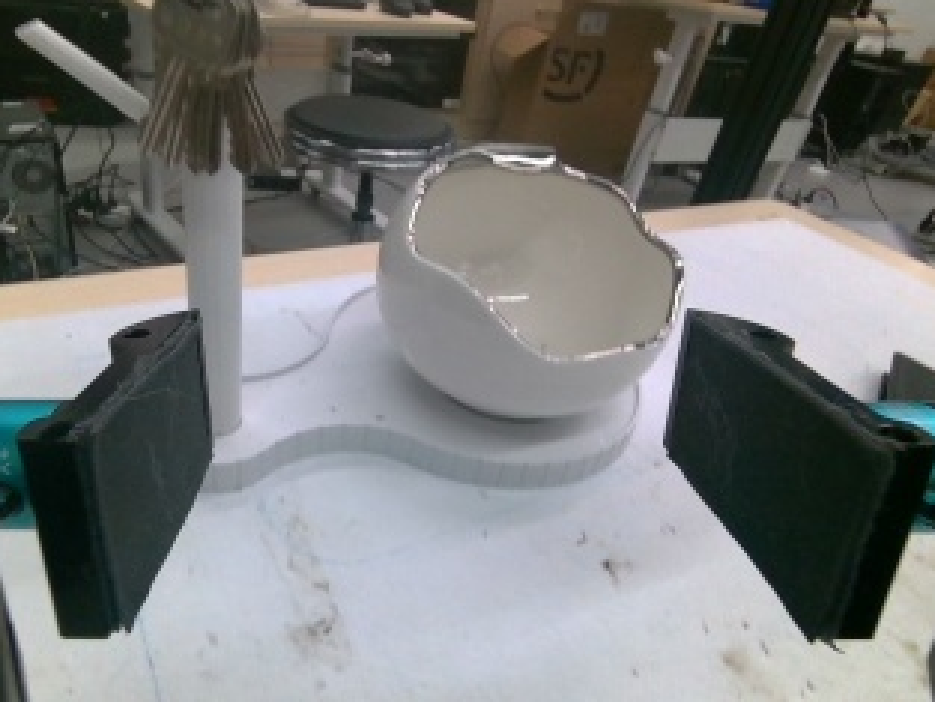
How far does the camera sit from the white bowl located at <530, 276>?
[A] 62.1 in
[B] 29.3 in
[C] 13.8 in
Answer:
C
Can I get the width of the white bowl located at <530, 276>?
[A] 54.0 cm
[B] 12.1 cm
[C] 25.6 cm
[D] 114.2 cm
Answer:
B
